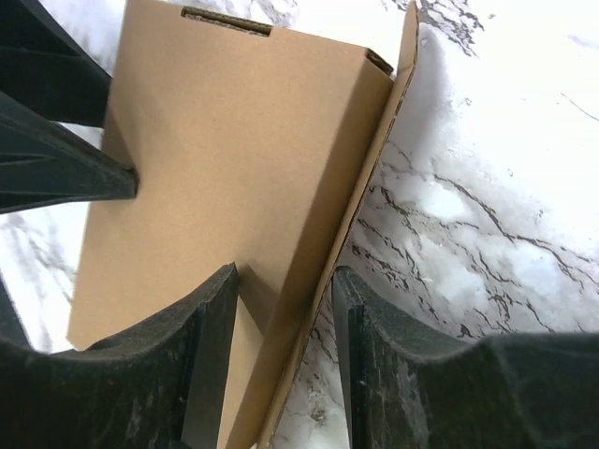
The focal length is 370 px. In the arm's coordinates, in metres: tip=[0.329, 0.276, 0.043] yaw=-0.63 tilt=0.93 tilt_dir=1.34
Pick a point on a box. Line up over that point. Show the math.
Box: pixel (250, 125)
Where the gripper would land: (284, 271)
Error right in the image ≈ -0.010 m
Error up in the image ≈ 0.058 m
Image right, in the arm's axes = (cos(yaw), sin(yaw)) = (cos(-0.63), sin(-0.63)) = (0.808, -0.589)
Image up, in the arm's axes = (-sin(yaw), cos(yaw)) = (0.589, 0.808)
Move = error right · image right + error up · image up = -0.010 · (0.808, -0.589) + 0.058 · (0.589, 0.808) = (0.026, 0.053) m
Target = tip + move = (0.329, 0.276) + (0.026, 0.053) = (0.355, 0.329) m
Distance to move = √(0.026² + 0.053²) = 0.059 m
Lined up before the move (within 0.02 m)? 0.059 ≥ 0.02, so no
